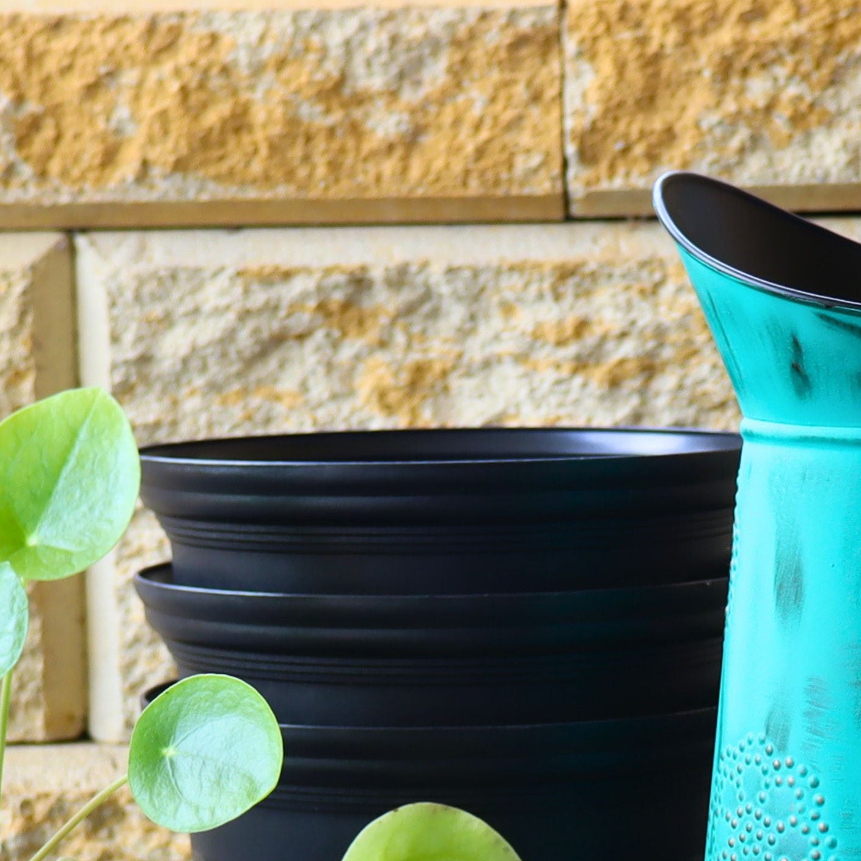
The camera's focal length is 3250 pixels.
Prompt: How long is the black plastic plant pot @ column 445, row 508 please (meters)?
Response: 0.182 m

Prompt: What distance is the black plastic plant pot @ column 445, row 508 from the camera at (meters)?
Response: 1.010 m

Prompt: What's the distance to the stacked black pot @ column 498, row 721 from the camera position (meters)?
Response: 1.037 m

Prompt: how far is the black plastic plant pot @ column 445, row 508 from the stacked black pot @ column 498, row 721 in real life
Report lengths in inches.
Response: 2.9 in

